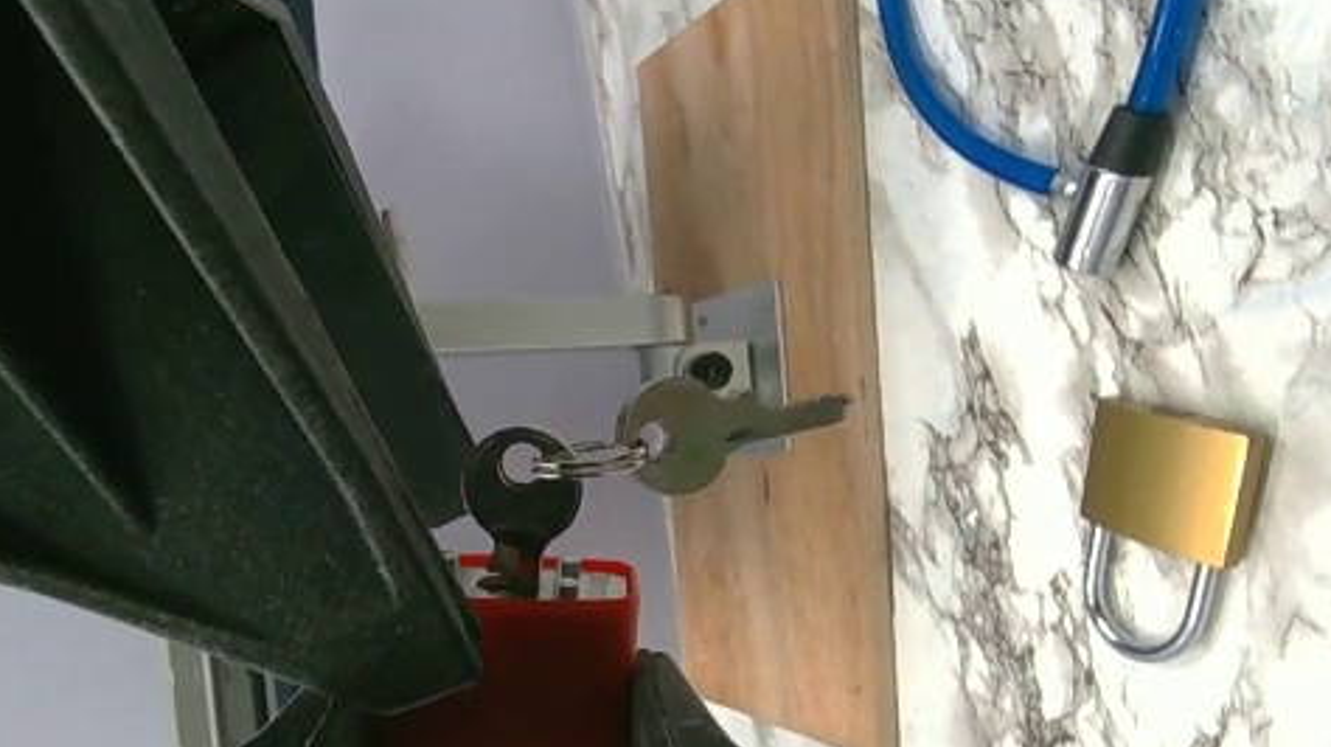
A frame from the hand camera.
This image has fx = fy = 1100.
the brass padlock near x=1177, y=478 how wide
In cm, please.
Roughly 6.1 centimetres.
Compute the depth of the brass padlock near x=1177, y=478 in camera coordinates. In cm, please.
Roughly 40.7 centimetres.
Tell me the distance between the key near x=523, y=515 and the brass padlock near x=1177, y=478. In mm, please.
Roughly 359 millimetres.
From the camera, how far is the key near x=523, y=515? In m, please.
Roughly 0.137 metres.
